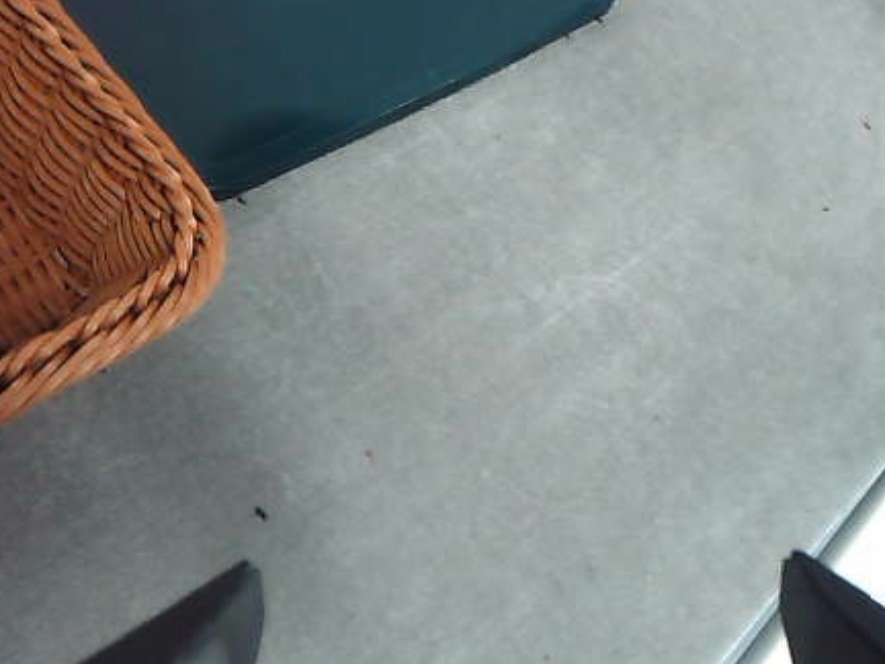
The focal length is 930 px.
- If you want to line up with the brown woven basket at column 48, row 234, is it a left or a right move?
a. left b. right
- a. left
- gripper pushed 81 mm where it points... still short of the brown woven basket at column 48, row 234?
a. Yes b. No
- a. Yes
